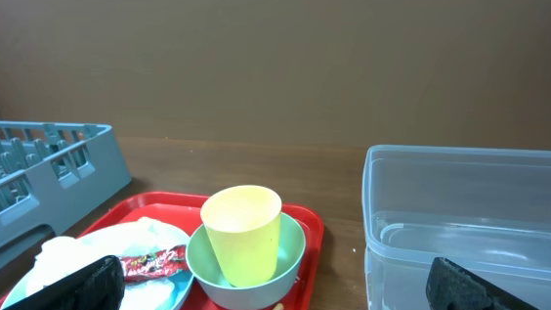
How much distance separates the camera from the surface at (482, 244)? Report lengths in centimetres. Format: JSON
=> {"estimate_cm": 35.3}
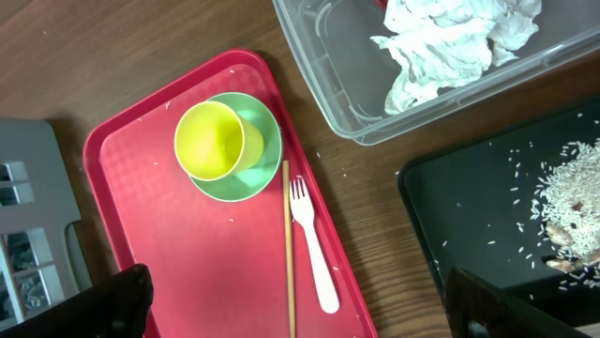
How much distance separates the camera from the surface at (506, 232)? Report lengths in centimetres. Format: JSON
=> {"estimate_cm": 30.9}
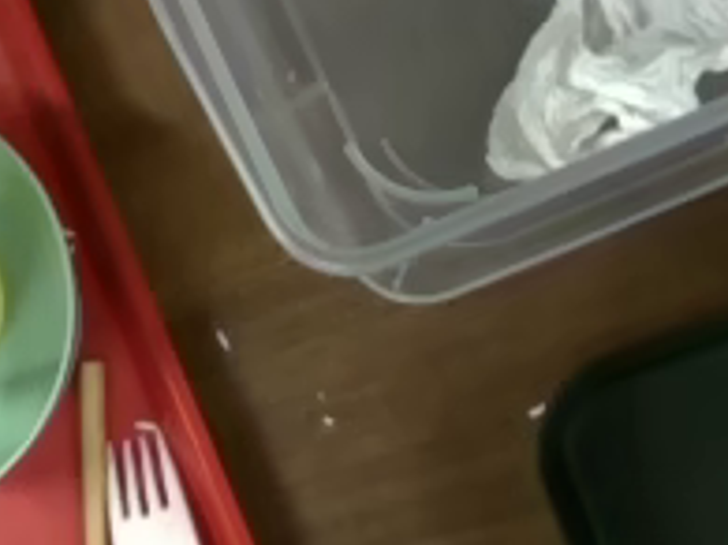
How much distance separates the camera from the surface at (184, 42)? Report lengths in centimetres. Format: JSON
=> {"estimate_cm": 26.2}
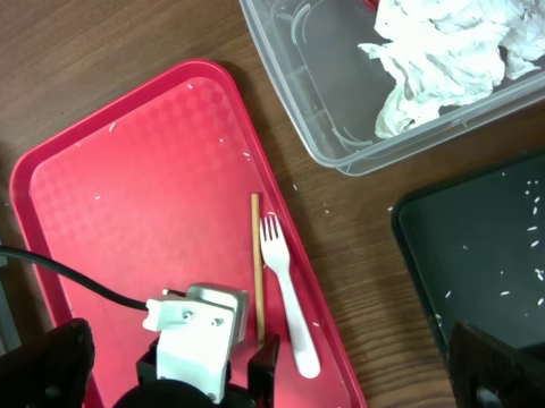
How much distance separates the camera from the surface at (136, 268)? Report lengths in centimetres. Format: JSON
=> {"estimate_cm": 39.9}
